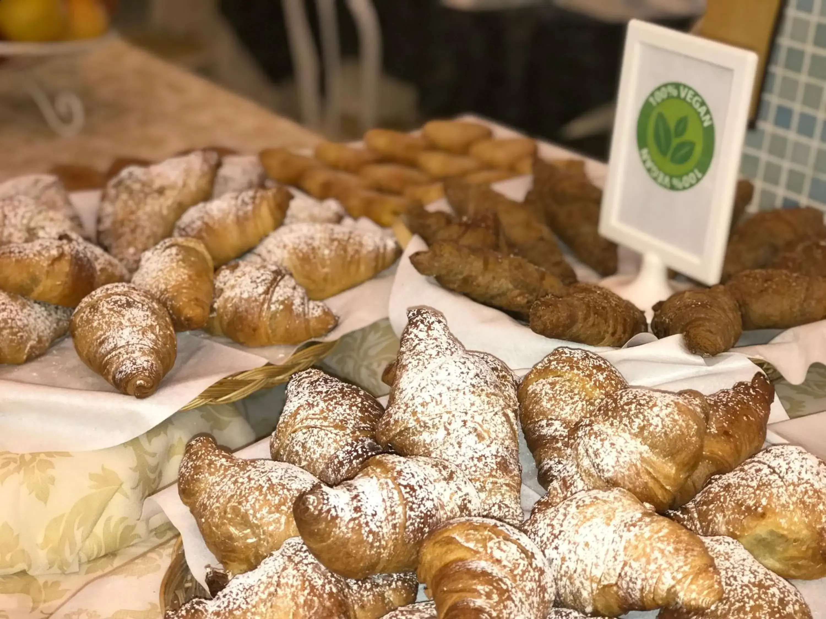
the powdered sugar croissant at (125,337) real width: 7.4 cm
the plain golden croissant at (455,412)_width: 8.3 cm
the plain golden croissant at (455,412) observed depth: 77.1 cm
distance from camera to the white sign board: 94.3 cm
